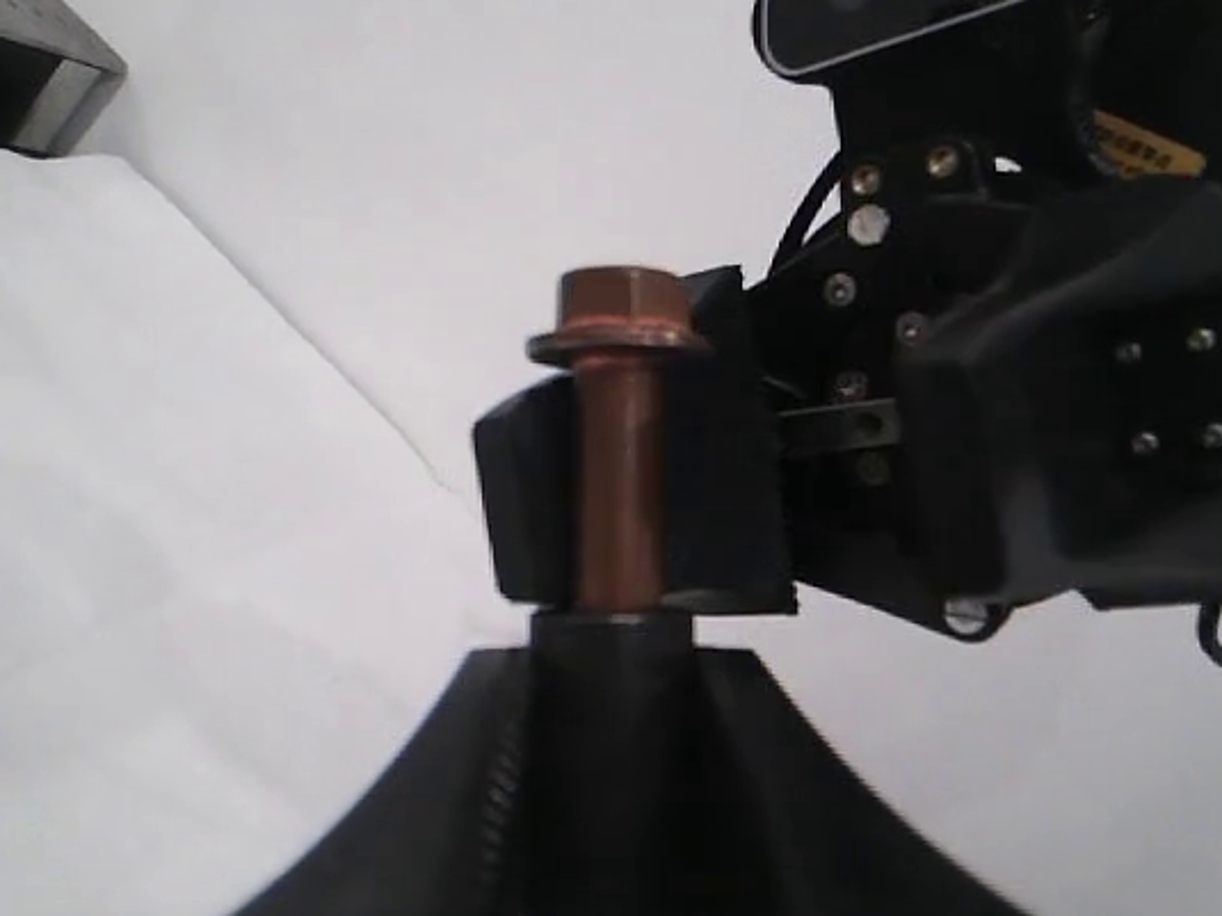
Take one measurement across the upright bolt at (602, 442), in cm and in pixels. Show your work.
Actual size ≈ 3.6 cm
Edge pixels: (576, 609), (631, 267)
Size in the image = √((631 - 576)² + (609 - 267)²) = 346 px
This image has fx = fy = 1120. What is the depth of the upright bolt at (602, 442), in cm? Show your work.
Distance from the camera = focal length · actual size / size in the image = 1120 · 3.6 / 346 = 11.7 cm
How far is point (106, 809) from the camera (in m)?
0.382
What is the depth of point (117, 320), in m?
0.648
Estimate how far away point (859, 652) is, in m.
0.754
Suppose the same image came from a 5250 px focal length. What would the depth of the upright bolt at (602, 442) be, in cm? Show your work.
Distance from the camera = focal length · actual size / size in the image = 5250 · 3.6 / 346 = 54.6 cm
